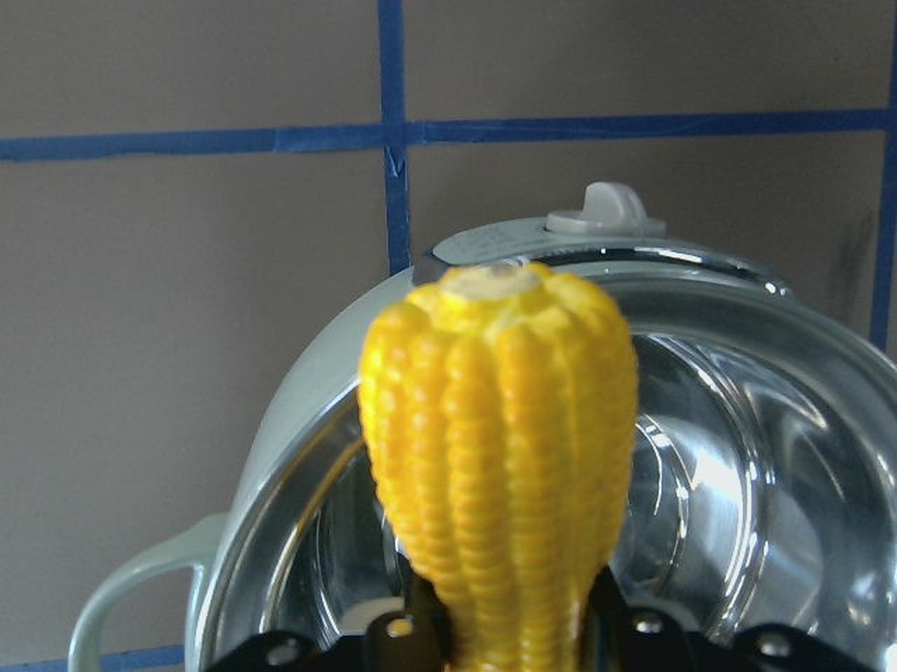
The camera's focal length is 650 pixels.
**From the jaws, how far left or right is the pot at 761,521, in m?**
0.114 m to the right

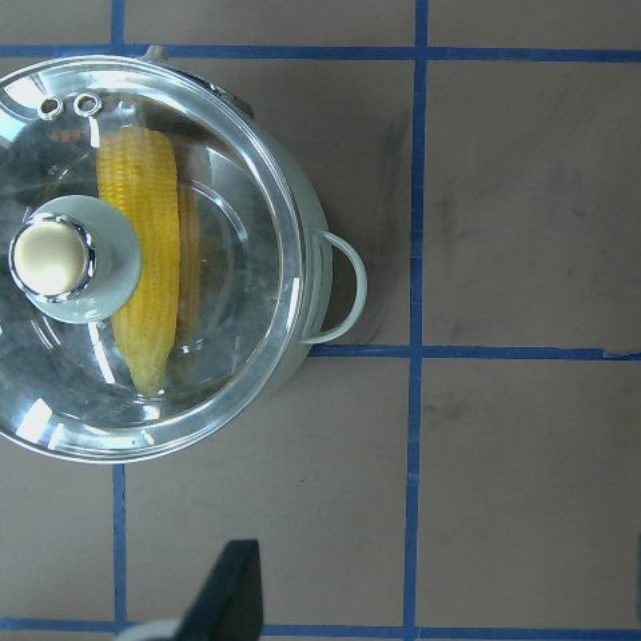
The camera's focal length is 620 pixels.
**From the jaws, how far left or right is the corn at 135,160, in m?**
0.186 m to the left

